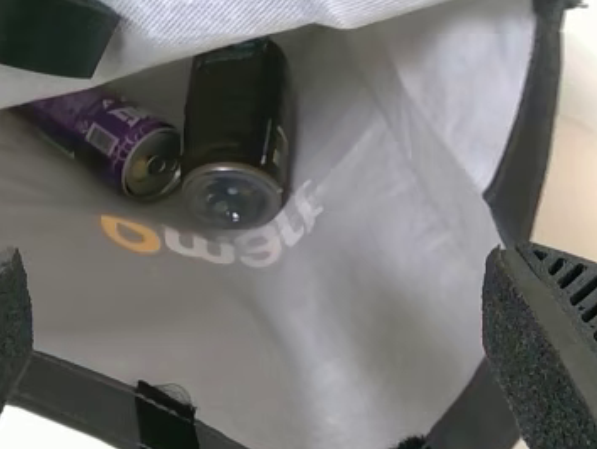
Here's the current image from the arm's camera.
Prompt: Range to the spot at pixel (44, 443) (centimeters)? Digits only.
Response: 36.1

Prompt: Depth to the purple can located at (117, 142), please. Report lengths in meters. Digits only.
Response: 0.405

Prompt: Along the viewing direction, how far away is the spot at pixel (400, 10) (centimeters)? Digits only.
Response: 20.7

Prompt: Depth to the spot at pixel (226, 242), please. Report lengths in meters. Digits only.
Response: 0.416

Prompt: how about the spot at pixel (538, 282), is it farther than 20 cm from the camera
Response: Nope.

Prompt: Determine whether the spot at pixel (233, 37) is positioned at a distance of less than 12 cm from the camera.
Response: Nope.

